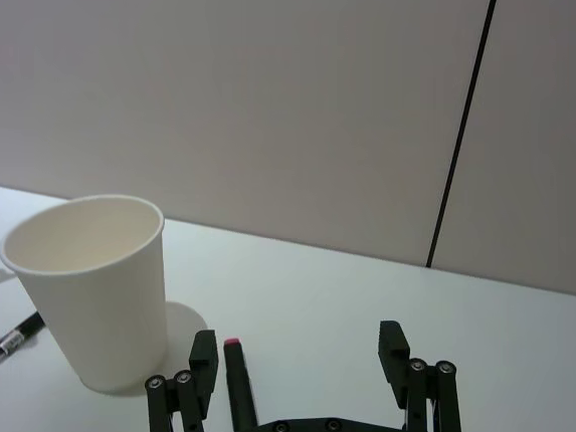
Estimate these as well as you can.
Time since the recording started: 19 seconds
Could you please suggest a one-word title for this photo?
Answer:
Tabletop
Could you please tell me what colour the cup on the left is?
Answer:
The cup is white.
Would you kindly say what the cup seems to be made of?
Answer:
It seems to be made of paper or thin plastic.
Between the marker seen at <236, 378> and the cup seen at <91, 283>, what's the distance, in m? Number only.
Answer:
0.126
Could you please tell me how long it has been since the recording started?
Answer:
It has been 19 seconds since the recording started.
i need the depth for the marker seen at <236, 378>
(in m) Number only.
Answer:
0.280
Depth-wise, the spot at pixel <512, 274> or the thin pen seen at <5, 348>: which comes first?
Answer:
thin pen seen at <5, 348>
